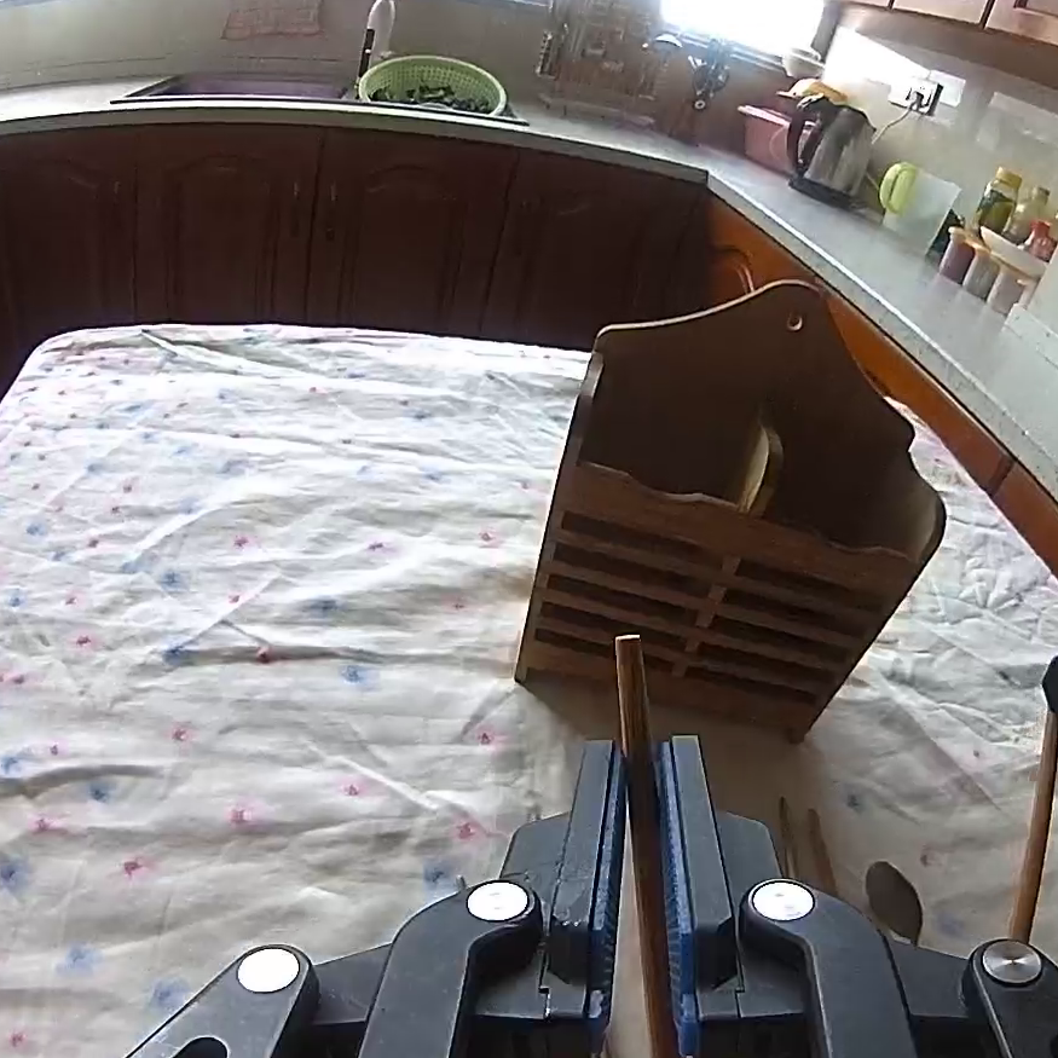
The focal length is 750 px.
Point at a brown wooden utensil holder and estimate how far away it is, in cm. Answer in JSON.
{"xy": [745, 514], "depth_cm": 26.5}
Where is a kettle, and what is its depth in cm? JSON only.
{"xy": [833, 138], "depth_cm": 132.6}
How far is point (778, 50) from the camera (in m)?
1.697
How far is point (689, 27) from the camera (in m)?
1.466
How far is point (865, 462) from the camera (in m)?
0.315
